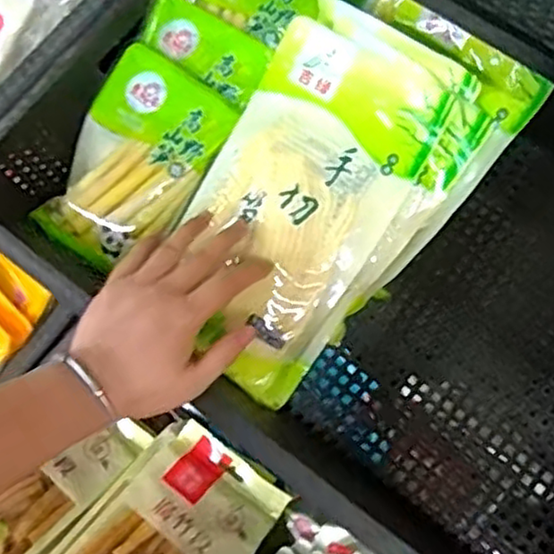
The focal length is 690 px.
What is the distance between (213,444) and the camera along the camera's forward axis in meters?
0.655

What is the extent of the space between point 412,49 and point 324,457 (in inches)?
12.30

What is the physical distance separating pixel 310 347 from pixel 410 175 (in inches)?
5.92

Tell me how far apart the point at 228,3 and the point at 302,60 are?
0.102 meters

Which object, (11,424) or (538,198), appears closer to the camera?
(11,424)

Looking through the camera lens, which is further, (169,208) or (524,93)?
(169,208)

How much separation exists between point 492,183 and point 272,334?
23.4 centimetres

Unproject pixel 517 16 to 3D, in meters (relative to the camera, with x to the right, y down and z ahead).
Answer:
(0.129, -0.139, 0.360)

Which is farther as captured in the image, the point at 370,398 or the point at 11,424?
the point at 370,398

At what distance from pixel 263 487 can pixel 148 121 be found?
13.46 inches

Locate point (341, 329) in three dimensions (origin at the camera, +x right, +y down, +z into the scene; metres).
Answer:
(0.052, 0.042, 0.549)

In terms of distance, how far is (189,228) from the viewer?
0.503 meters

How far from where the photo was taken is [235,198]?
53.0 cm

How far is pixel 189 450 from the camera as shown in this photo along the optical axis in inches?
25.18

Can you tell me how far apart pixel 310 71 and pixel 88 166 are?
0.197 metres

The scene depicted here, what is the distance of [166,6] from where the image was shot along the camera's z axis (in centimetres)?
57.0

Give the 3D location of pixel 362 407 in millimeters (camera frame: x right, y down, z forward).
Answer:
(68, 102, 539)

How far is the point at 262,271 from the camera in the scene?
1.635 feet

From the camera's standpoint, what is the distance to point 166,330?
1.441ft

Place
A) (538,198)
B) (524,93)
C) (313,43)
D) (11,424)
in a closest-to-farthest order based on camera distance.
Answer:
(11,424)
(524,93)
(313,43)
(538,198)

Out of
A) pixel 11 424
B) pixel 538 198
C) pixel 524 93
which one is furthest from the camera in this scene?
pixel 538 198

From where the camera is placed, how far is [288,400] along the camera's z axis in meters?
0.536

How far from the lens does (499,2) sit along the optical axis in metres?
0.358
